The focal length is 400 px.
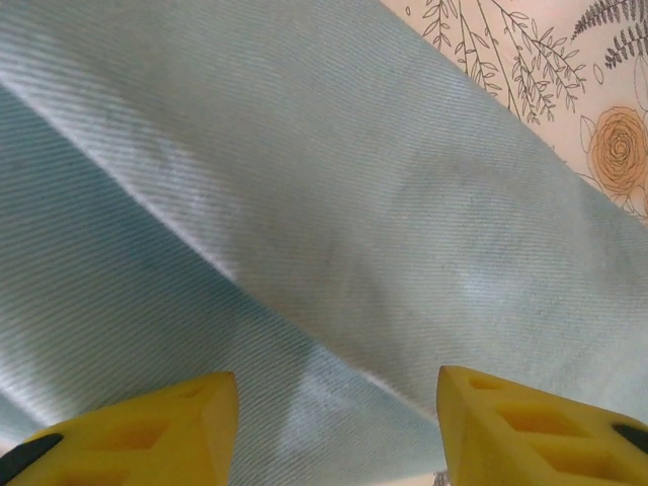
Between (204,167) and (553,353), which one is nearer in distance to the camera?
(204,167)

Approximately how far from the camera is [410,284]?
0.124 meters

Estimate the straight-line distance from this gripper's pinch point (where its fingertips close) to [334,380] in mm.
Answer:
23

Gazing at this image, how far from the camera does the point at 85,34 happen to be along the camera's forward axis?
7.5 cm

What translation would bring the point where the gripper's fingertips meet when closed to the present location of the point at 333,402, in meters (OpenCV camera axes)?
(0.000, 0.013, 0.023)

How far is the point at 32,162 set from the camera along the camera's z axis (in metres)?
0.079

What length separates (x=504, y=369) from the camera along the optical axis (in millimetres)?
131

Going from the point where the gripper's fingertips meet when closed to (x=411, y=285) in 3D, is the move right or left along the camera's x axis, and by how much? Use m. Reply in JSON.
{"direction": "right", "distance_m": 0.025}

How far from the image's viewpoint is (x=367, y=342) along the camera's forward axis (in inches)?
4.44

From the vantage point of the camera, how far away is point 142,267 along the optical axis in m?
0.091

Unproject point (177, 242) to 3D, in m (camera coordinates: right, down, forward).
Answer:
(-0.036, 0.000, 0.095)

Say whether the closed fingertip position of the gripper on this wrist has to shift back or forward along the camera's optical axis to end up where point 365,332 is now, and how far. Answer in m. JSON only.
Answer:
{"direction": "forward", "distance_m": 0.019}

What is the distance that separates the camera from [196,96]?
8.9cm

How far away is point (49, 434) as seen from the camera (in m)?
0.065

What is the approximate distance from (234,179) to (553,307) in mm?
116

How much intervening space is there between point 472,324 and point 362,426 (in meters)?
0.048

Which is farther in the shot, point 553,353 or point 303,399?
point 553,353

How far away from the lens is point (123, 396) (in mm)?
86

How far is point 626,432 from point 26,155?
0.119 meters

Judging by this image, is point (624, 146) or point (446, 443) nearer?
point (446, 443)

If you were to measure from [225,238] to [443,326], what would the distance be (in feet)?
0.250

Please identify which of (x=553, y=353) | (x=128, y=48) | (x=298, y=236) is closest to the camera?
(x=128, y=48)

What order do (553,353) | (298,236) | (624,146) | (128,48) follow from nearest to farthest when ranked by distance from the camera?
1. (128,48)
2. (298,236)
3. (553,353)
4. (624,146)

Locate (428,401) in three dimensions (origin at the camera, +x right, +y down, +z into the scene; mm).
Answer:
(32, 50, 123)

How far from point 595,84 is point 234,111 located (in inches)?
6.35

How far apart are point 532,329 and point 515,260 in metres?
0.024

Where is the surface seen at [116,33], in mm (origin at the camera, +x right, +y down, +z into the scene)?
(-42, -42, 79)
